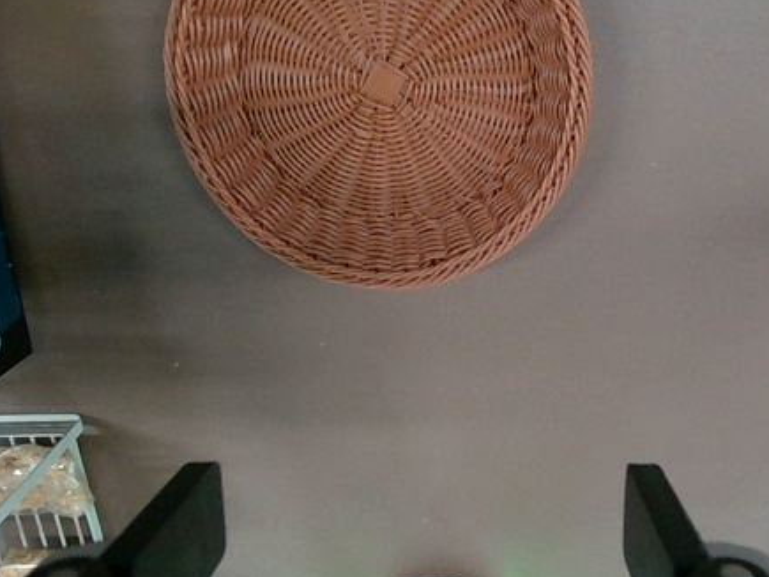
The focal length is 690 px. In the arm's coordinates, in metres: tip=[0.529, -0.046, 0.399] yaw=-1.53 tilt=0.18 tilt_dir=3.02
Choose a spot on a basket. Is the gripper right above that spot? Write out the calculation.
Basket: at (379, 68)
Spot straight below the gripper: (476, 153)
Offset right in the image ≈ -0.070 m
Offset up in the image ≈ 0.065 m
Image right, in the arm's axes = (cos(yaw), sin(yaw)) = (cos(-1.53), sin(-1.53)) = (0.041, -0.999)
Image up, in the arm's axes = (-sin(yaw), cos(yaw)) = (0.999, 0.041)
Move = offset right * image right + offset up * image up = -0.070 * (0.041, -0.999) + 0.065 * (0.999, 0.041) = (0.062, 0.073) m
New position = tip + move = (0.529, -0.046) + (0.062, 0.073) = (0.591, 0.027) m
Length of the move = sqrt(0.062^2 + 0.073^2) = 0.096 m
Lined up (within 0.02 m)? 0.096 >= 0.02, so no
